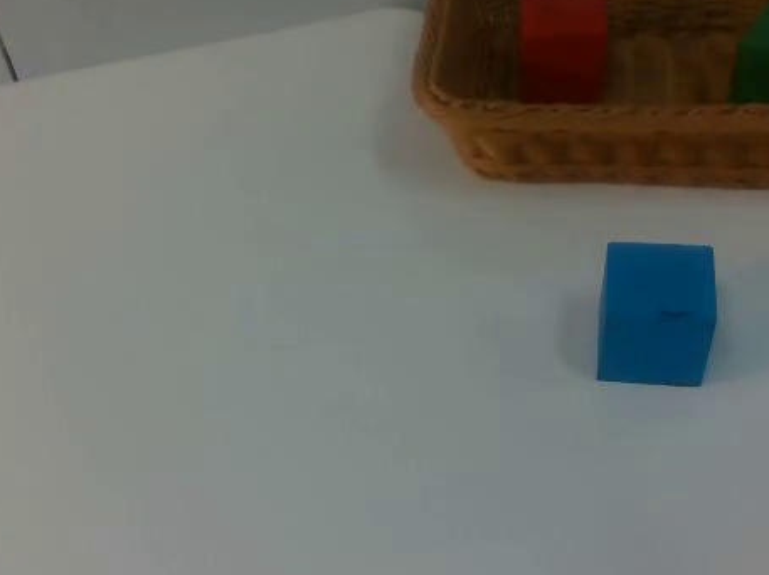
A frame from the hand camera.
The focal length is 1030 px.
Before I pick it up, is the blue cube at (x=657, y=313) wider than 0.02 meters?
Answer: Yes
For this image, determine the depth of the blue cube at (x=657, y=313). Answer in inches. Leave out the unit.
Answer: 18.3
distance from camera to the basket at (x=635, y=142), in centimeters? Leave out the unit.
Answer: 55.3
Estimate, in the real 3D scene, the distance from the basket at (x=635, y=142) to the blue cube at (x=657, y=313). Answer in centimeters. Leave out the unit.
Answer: 13.2
